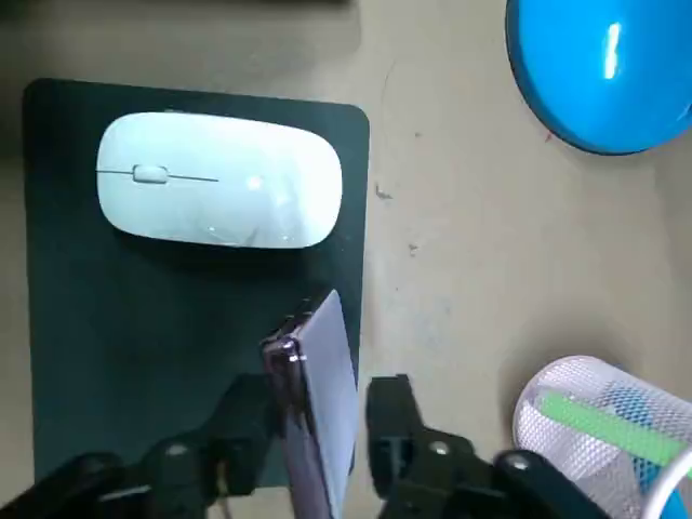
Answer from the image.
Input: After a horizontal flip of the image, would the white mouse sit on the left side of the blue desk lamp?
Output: no
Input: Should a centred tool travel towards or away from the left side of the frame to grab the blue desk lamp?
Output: away from
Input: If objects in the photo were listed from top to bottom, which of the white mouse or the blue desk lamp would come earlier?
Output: the blue desk lamp
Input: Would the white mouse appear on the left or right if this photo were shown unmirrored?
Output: left
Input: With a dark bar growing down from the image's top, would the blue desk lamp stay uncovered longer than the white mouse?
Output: no
